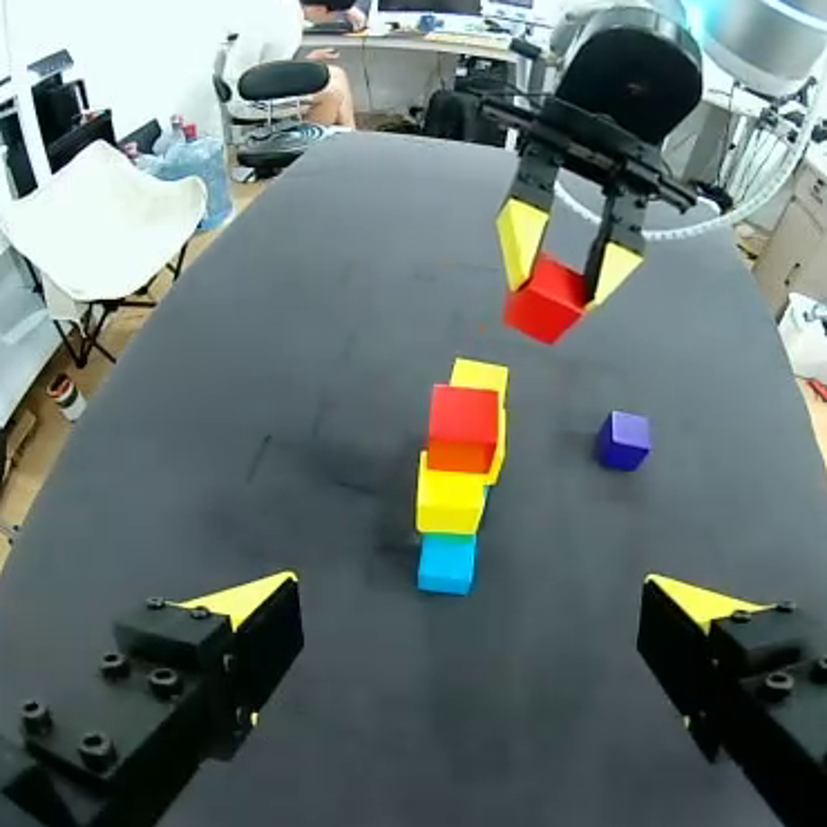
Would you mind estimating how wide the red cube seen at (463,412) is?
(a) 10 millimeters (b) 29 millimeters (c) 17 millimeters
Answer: (b) 29 millimeters
